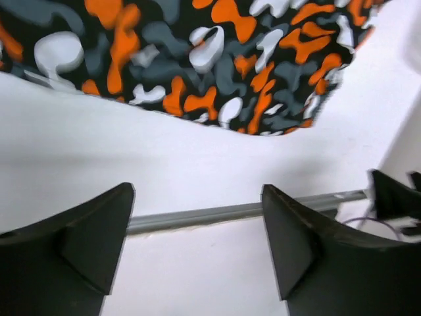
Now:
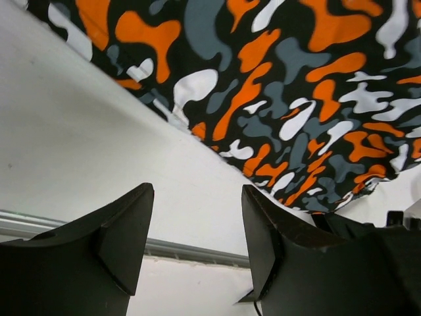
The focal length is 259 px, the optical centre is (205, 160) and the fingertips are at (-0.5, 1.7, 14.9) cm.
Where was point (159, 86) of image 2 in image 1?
[19, 58]
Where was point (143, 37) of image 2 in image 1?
out of view
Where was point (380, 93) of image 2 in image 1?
out of view
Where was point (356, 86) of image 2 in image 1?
out of view
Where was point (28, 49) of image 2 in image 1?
out of view
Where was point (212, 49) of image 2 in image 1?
[43, 10]
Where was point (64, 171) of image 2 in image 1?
out of view
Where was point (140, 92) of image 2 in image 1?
[6, 67]
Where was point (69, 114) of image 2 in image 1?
out of view
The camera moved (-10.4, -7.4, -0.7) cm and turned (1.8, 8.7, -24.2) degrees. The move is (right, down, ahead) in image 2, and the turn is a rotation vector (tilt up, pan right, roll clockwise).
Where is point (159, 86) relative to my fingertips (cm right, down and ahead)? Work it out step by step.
Same point in image 1: (19, 58)
Lens distortion: small
Corrected for the turn = (19, 58) rotated by (-1.8, -8.7, 24.2) degrees = (23, -26)
Parallax in x = 23 − 159 = -136 px
Pixels from centre = 23 − 205 = -182 px
Depth = (focal length × move right − pixels from centre × move ahead) ÷ parallax = (259 × (-10.4) − (-182) × (-0.7)) ÷ (-136) = (-2693.6 − 127.4) ÷ (-136) = -2821 ÷ (-136) = 20.7 cm
Right of the camera = (x − centre x) × depth ÷ focal length = (159 − 205) × 20.7 ÷ 259 = -3.7 cm
Down from the camera = (y − centre y) × depth ÷ focal length = (86 − 160) × 20.7 ÷ 259 = -5.9 cm
Offset = (right, down, depth) − fingertips = (-3.7, -5.9, 20.7) − (-0.5, 1.7, 14.9) = (-3.2, -7.6, 5.8) cm
Between the fingers? no
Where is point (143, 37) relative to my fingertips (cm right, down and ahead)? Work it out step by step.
Same point in image 1: out of view, so can't triangulate
Depth by eye ≈ 17.2 cm
Right of the camera ≈ -4.2 cm
Down from the camera ≈ -8.3 cm
Offset = (right, down, depth) − fingertips = (-4.2, -8.3, 17.2) − (-0.5, 1.7, 14.9) = (-3.7, -10.0, 2.3) cm
Between the fingers? no
